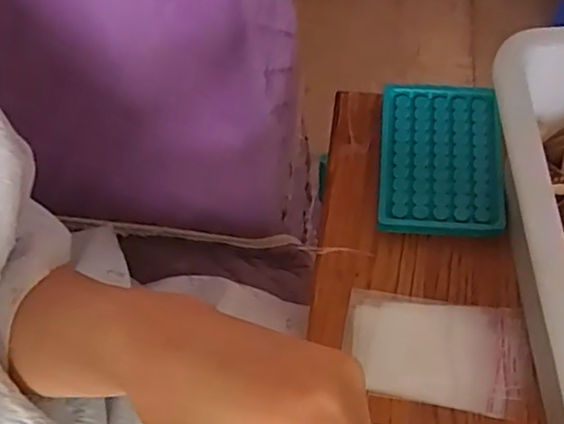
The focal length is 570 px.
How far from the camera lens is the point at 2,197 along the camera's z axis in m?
0.291

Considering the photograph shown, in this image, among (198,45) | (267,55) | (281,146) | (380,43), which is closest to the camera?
(198,45)

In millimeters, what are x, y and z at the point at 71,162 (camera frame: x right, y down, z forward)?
(-156, -33, 464)

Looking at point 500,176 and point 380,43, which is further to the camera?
point 380,43

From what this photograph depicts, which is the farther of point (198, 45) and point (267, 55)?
point (267, 55)

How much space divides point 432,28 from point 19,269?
114.1 centimetres

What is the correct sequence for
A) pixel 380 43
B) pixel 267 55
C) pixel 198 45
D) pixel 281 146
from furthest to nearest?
1. pixel 380 43
2. pixel 281 146
3. pixel 267 55
4. pixel 198 45

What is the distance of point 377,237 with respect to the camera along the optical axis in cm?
43.8

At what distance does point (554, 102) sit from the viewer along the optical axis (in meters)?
0.388

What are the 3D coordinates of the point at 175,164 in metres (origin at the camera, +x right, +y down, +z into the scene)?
(-0.082, -0.034, 0.478)

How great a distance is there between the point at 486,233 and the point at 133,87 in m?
0.272

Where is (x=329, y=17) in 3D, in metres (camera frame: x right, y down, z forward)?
(0.113, -0.414, 1.329)

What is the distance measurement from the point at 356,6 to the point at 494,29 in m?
0.298

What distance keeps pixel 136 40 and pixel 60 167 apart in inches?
4.90

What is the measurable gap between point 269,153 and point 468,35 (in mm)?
881

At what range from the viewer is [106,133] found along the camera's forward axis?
45.2cm

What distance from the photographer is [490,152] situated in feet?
1.472

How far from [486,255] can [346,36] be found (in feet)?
3.258

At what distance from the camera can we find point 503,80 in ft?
1.139

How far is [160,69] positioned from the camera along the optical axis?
0.419 m

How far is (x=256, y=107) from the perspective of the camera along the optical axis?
0.466 meters

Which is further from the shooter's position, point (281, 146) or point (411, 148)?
point (281, 146)

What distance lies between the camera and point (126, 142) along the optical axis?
1.506 ft
